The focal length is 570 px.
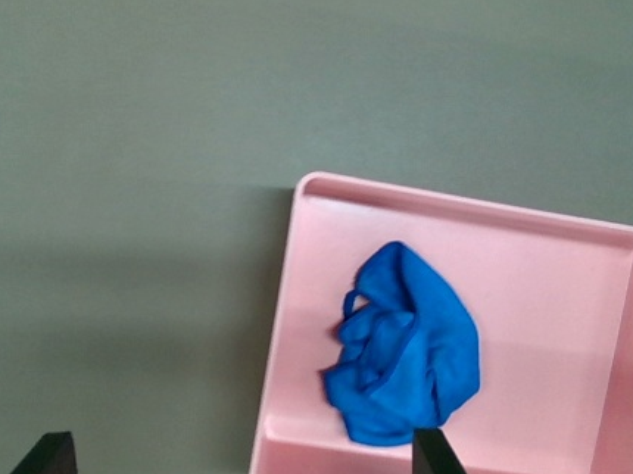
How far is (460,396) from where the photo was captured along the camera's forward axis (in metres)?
0.483

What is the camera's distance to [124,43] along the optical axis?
1.511ft

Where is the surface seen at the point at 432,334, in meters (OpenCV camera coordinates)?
(0.093, 0.079, 0.469)

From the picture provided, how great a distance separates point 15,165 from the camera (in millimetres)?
458

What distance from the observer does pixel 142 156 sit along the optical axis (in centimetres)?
46.9

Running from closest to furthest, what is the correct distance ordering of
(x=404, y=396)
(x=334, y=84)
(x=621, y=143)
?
1. (x=404, y=396)
2. (x=334, y=84)
3. (x=621, y=143)

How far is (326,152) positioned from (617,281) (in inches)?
11.19

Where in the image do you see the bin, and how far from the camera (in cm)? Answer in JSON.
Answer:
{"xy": [543, 303], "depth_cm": 51.5}

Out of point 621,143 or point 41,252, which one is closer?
point 41,252

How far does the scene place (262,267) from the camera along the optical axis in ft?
1.599

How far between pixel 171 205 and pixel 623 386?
0.420 m

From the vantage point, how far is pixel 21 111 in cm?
45.5

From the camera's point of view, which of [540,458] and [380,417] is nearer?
[380,417]

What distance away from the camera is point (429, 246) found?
1.642 feet

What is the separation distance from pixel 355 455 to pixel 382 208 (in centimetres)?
21.7

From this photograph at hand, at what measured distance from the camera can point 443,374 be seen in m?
0.471

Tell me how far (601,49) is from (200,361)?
44.0 cm

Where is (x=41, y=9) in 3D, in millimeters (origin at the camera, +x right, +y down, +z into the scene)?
(-226, -187, 451)
